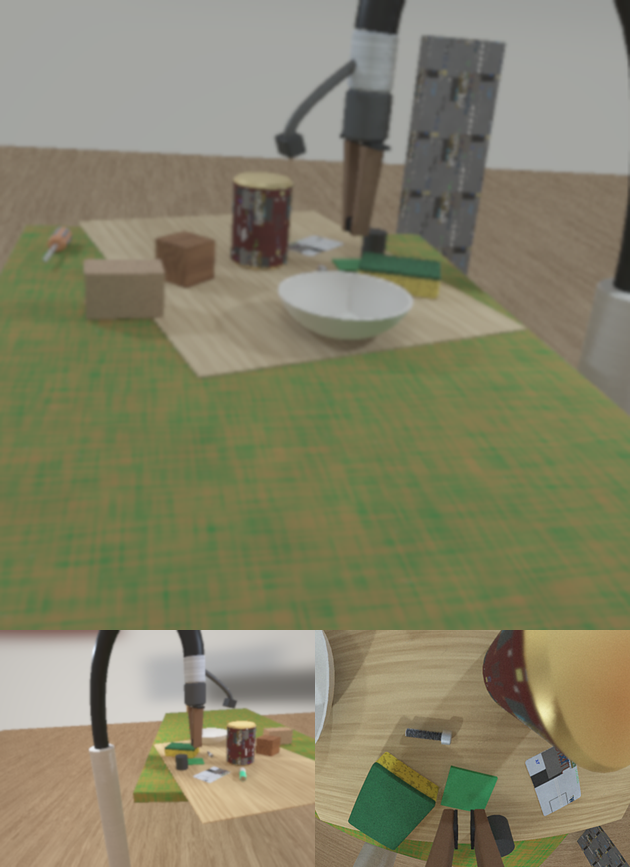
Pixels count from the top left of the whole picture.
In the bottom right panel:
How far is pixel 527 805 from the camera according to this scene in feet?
0.609

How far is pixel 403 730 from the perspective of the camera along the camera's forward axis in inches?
5.86

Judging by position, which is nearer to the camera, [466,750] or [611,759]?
[611,759]

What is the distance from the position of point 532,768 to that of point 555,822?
0.326ft

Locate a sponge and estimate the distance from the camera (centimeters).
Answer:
(392, 802), 14.1 centimeters

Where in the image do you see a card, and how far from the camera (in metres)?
[553, 779], 0.174 metres

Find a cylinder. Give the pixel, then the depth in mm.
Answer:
(501,834), 159 mm

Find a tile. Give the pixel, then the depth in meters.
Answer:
[467,789], 0.168 meters

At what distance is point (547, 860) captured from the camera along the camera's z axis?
1323 mm

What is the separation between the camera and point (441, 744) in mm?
155

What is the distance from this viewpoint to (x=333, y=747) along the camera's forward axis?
0.494 ft

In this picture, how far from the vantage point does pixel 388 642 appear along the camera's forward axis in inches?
4.70

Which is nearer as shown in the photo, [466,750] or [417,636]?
[417,636]

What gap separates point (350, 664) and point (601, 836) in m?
1.643

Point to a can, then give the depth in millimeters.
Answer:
[570,685], 35 millimeters

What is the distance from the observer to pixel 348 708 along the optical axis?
0.451 feet

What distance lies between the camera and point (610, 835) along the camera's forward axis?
1316mm

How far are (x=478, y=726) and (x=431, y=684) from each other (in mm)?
54

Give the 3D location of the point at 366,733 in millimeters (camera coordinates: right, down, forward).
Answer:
(-102, -14, 148)

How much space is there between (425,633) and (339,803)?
0.735ft

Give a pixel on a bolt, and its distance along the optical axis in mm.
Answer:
(431, 735), 142 mm

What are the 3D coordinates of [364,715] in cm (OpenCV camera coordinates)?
(-10.1, -3.0, 14.1)

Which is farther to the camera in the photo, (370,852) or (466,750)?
(370,852)
